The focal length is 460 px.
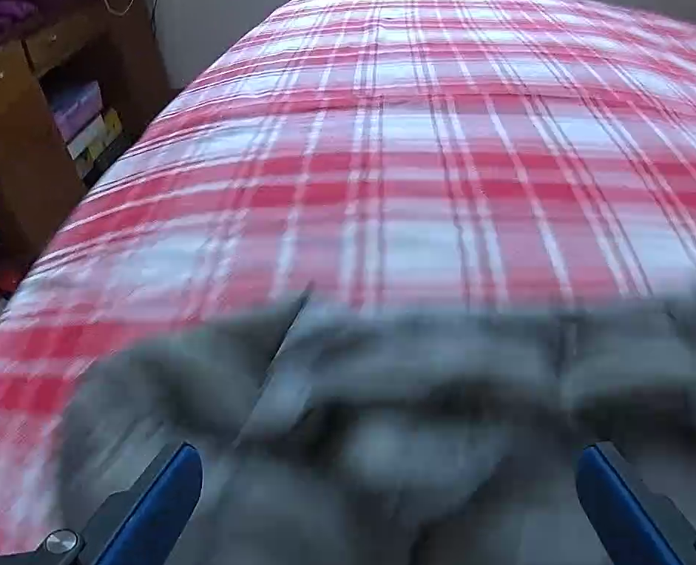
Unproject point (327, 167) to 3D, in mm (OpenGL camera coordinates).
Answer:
(-16, 87, -338)

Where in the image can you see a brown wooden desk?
(12,122)

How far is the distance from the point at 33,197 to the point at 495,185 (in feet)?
4.539

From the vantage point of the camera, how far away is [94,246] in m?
0.319

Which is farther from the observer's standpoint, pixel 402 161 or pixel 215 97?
pixel 215 97

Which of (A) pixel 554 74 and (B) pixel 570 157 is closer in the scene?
(B) pixel 570 157

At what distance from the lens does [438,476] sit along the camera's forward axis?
14.0cm

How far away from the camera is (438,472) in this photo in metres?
0.142

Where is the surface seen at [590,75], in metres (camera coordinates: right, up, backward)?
(0.281, 0.253, -0.447)

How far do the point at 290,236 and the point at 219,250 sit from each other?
0.047 meters

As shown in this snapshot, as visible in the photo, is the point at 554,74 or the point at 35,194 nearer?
the point at 554,74

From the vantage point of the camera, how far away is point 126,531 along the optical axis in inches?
2.79

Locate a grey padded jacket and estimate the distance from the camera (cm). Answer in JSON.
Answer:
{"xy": [456, 396], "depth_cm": 16.2}

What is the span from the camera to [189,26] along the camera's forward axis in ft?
5.568

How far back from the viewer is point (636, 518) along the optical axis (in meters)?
0.068

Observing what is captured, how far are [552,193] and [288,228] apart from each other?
18.1cm

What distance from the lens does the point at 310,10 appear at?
804mm

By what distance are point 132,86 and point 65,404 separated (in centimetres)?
180.3

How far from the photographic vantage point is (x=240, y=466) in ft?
0.451
